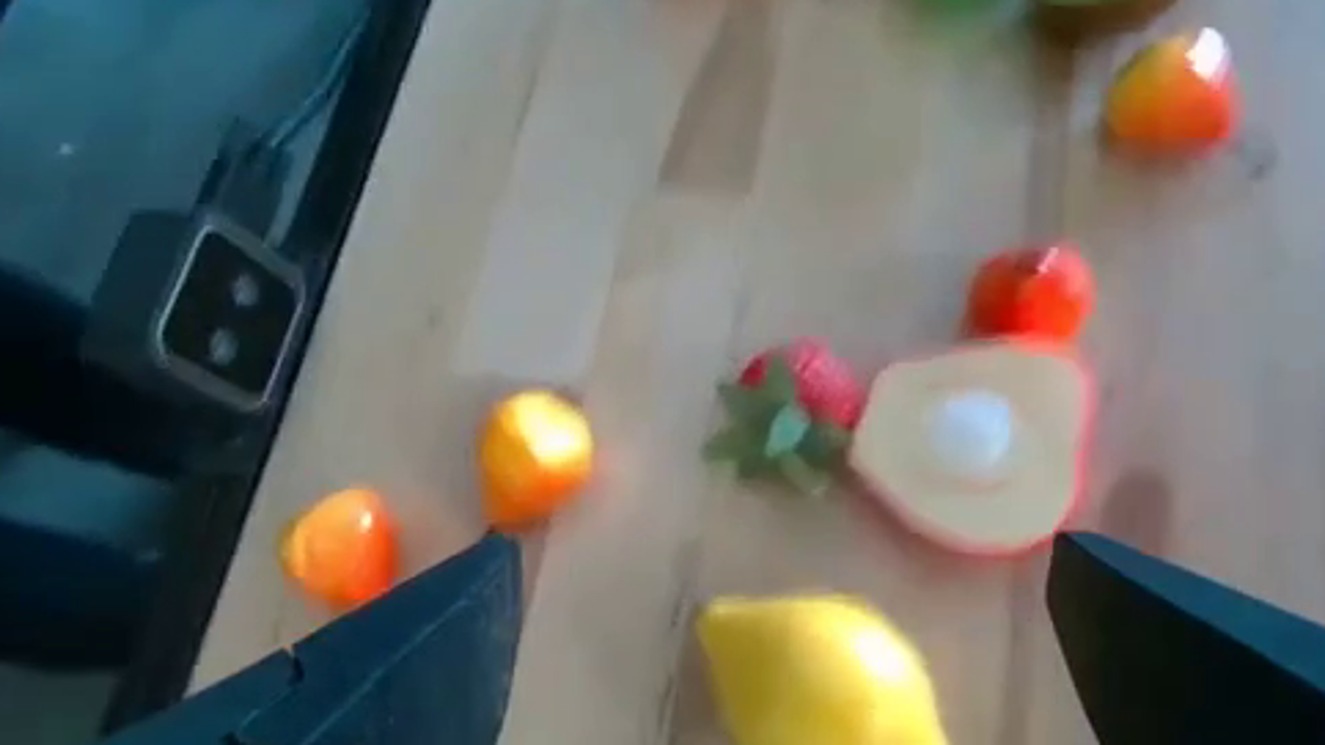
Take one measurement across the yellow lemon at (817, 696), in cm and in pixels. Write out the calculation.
Actual size ≈ 4.8 cm
Edge pixels: (721, 722), (928, 668)
Size in pixels = √((928 − 721)² + (722 − 668)²) = 214 px
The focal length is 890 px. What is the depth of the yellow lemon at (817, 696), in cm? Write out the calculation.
Depth = focal length × actual size / size in pixels = 890 × 4.8 / 214 = 20.0 cm
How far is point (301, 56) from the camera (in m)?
1.45
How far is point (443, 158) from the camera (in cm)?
29.9
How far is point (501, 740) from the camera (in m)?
0.23
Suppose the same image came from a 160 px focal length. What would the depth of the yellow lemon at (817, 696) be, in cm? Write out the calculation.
Depth = focal length × actual size / size in pixels = 160 × 4.8 / 214 = 3.6 cm
